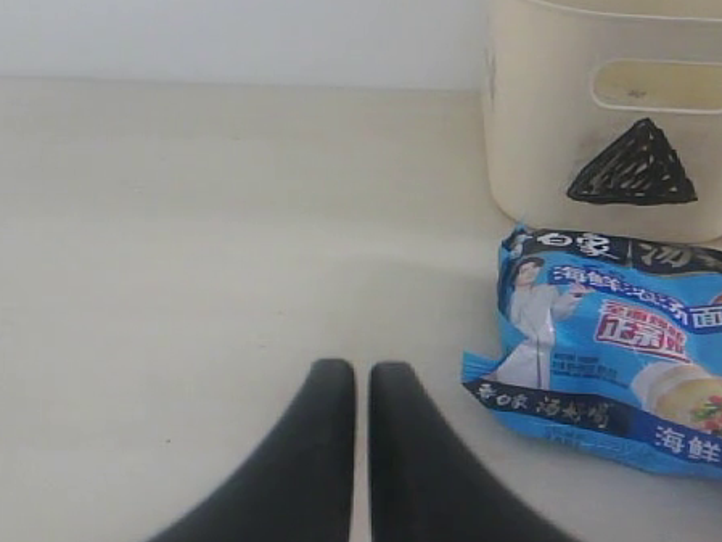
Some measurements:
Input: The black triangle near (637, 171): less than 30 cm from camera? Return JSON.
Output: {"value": false}
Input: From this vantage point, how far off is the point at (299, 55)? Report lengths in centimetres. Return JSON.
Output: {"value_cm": 66.4}
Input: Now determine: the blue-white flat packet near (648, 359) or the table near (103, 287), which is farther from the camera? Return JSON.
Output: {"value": "table"}
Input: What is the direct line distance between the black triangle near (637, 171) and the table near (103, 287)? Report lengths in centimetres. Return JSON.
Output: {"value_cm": 31.1}
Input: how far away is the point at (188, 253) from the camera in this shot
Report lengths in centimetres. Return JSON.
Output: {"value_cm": 47.6}
